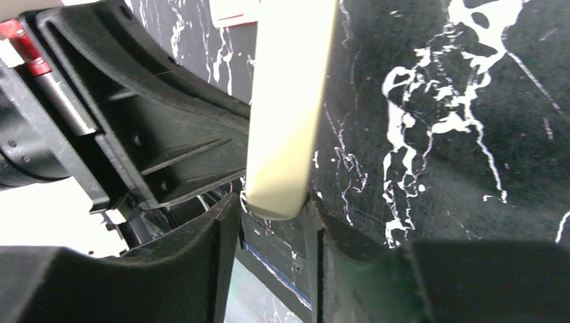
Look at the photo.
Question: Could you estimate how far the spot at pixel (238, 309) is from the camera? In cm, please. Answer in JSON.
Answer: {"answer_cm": 63.3}

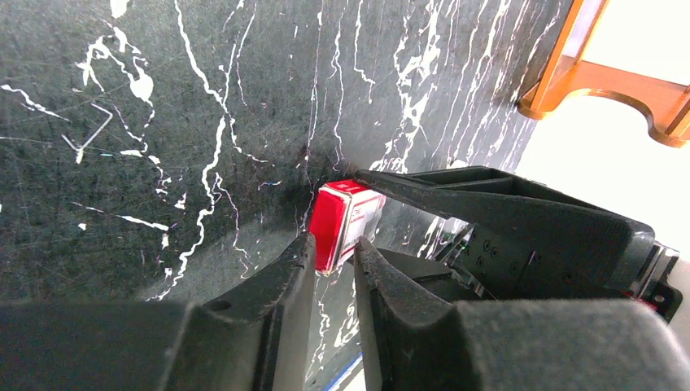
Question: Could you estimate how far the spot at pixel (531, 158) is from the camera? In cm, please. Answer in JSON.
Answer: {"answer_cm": 69.9}

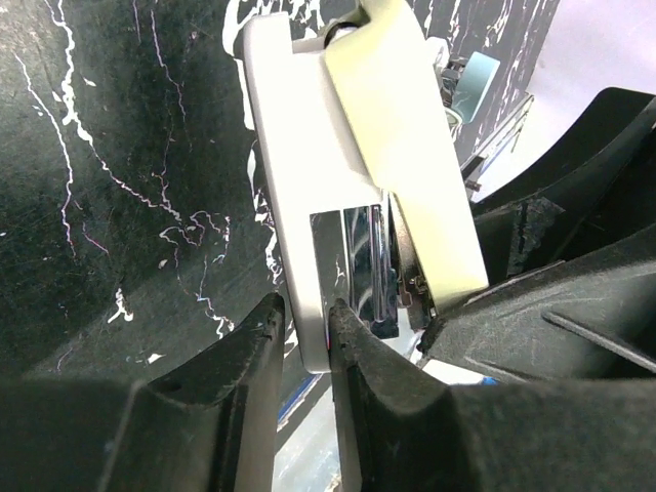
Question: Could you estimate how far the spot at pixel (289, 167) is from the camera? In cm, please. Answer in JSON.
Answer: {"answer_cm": 10.3}

